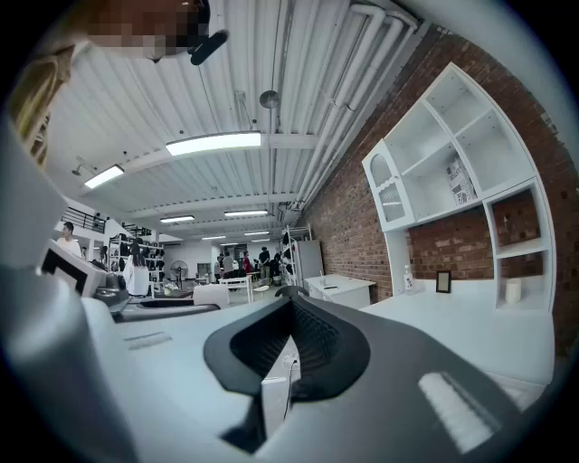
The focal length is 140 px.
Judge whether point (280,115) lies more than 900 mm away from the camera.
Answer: yep
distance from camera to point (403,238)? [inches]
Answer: I'd say 36.1 in.
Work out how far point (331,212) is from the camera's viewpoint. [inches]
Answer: The camera is 93.2 in from point (331,212).
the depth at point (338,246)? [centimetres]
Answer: 220.1 cm, roughly.
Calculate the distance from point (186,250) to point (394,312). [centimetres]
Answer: I get 527.9 cm.
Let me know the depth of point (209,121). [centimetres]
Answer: It's roughly 128.7 cm from the lens.
